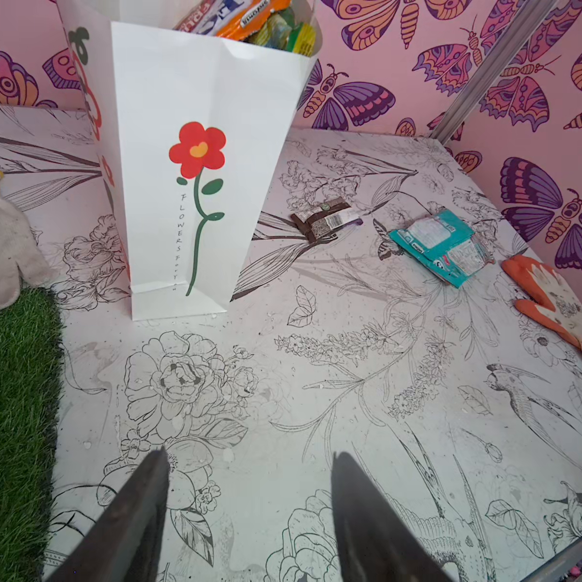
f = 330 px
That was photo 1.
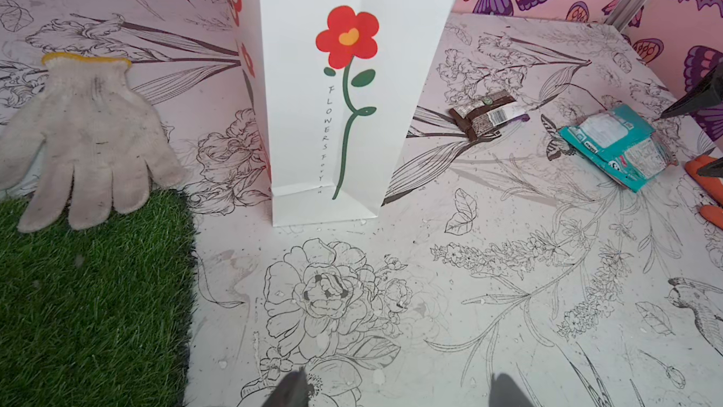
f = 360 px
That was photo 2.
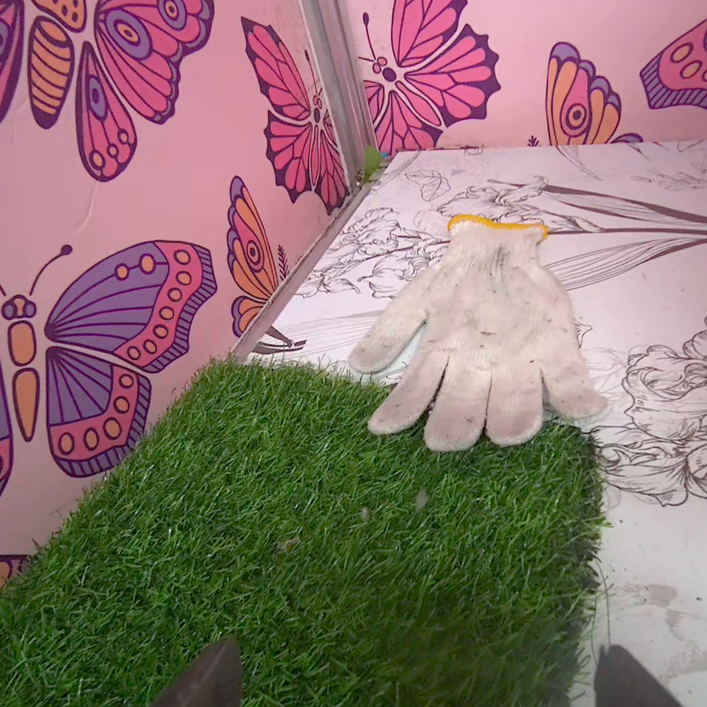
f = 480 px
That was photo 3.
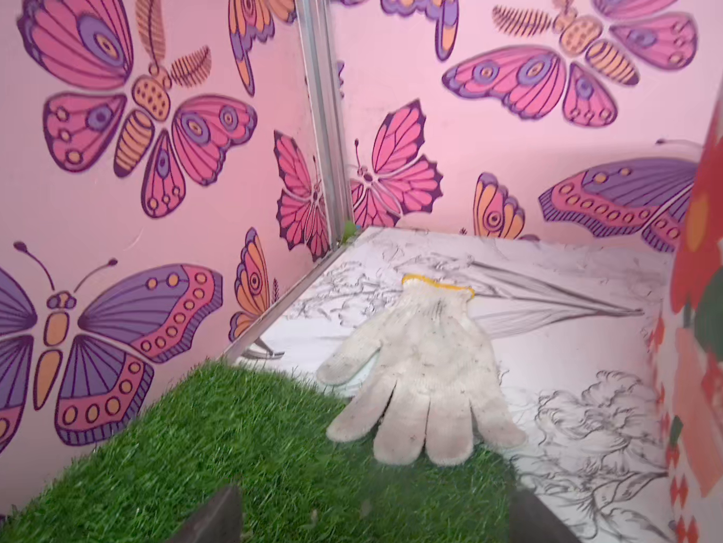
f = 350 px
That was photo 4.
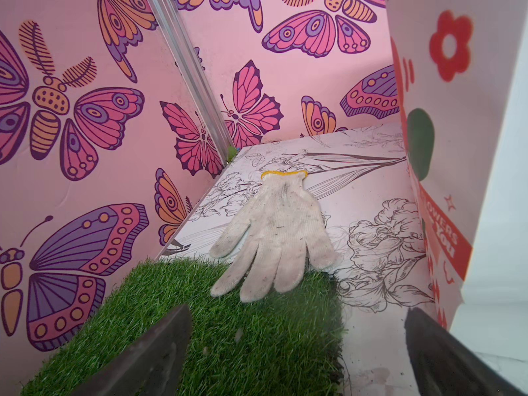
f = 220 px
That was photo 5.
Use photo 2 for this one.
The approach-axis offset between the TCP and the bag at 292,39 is 16.6 cm.
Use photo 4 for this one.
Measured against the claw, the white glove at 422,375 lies right.
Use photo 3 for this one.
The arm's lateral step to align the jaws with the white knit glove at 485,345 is 4.8 cm right.
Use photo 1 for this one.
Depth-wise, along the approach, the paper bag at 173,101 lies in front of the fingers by 15.7 cm.
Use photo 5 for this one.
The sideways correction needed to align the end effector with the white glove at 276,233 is 2.1 cm left.
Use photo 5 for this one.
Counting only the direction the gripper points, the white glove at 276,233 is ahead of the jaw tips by 16.0 cm.
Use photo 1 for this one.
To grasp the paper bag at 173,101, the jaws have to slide left.
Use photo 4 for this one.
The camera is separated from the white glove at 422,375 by 27.6 cm.
